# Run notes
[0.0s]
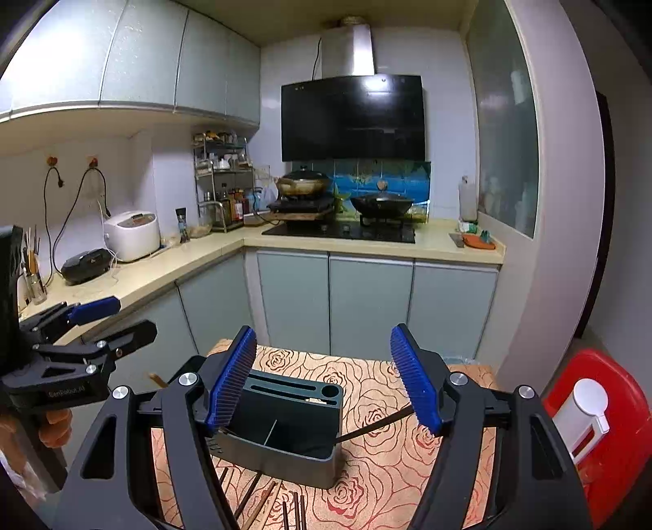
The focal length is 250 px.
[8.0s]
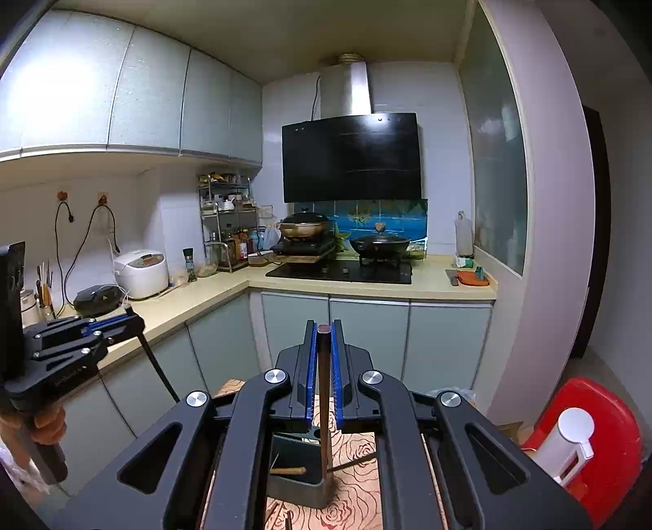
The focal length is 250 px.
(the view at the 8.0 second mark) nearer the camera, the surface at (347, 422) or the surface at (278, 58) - the surface at (347, 422)
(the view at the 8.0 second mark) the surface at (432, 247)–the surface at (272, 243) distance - 1.06 m
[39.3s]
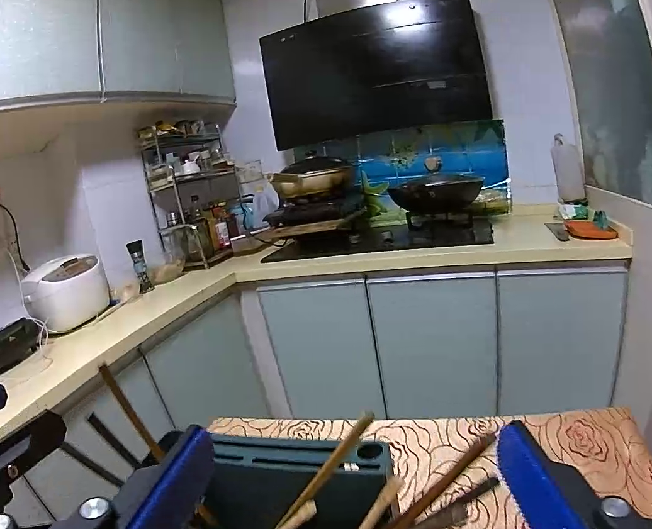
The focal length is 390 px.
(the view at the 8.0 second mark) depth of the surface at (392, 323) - 1.06 m
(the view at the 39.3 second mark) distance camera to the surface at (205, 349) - 1.09 m
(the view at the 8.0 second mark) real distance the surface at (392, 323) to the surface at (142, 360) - 1.02 m
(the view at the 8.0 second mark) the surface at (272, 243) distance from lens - 1.71 m
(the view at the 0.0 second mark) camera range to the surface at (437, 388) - 0.07 m
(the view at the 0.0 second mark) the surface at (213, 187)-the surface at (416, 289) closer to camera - the surface at (416, 289)
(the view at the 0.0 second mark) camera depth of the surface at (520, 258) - 0.68 m
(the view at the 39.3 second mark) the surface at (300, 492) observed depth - 0.25 m
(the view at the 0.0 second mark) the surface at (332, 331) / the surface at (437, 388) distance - 1.17 m
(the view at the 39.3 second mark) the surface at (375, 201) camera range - 1.58 m
